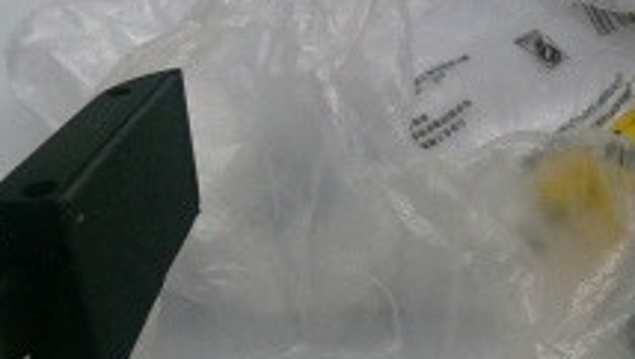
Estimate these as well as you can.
checking depth order, the spot at pixel column 434, row 342 or the spot at pixel column 19, row 244 nearer the camera?
Answer: The spot at pixel column 19, row 244
Give the depth of the printed label located at column 449, row 108 relative to the camera.
Answer: 24.4 centimeters
Need to know the nearer one: the spot at pixel column 25, row 54 or the spot at pixel column 31, row 212.
Answer: The spot at pixel column 31, row 212
Any idea how far the spot at pixel column 25, row 75 is from the printed label located at column 449, row 108?
Answer: 15.0 centimeters
Which is closer to where the photo was taken from, the spot at pixel column 499, row 286 or the spot at pixel column 78, row 137?
Answer: The spot at pixel column 78, row 137
Is the spot at pixel column 25, row 75 more distant from the camera than 34 centimeters?
Answer: No
